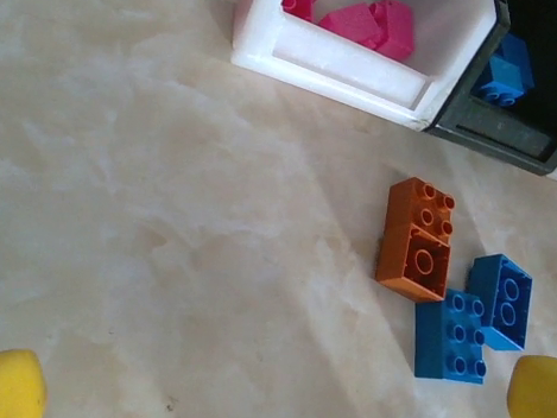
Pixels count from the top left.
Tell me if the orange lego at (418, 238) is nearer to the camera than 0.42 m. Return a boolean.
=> true
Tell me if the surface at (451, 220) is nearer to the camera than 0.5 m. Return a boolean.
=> true
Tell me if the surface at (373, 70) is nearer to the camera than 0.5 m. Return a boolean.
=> true
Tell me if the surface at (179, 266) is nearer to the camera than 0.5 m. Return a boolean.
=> true
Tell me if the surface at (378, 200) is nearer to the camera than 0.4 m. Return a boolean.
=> true
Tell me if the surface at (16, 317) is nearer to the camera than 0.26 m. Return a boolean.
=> true
